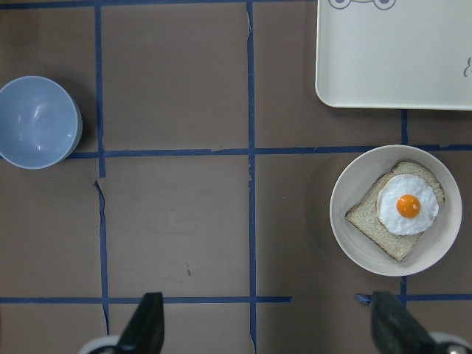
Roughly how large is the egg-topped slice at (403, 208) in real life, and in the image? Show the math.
Real size ≈ 9.1 cm
Edge pixels: (385, 227), (428, 184)
Apparent size = √((428 - 385)² + (227 - 184)²) = 61 px
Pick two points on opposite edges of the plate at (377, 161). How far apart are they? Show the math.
Real size ≈ 19.8 cm
Edge pixels: (396, 145), (396, 276)
Apparent size = 276 - 145 = 131 px
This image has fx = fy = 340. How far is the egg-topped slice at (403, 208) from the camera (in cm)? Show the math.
Depth = focal length × real size / apparent size = 340 × 9.1 / 61 = 50.7 cm
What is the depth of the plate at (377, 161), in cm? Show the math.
Depth = focal length × real size / apparent size = 340 × 19.8 / 131 = 51.4 cm
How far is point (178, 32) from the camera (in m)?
0.536
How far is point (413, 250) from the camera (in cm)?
53.2
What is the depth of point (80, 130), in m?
0.520
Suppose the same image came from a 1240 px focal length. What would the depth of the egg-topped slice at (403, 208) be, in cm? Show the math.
Depth = focal length × real size / apparent size = 1240 × 9.1 / 61 = 185.0 cm
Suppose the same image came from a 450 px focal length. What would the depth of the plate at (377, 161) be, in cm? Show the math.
Depth = focal length × real size / apparent size = 450 × 19.8 / 131 = 68.0 cm
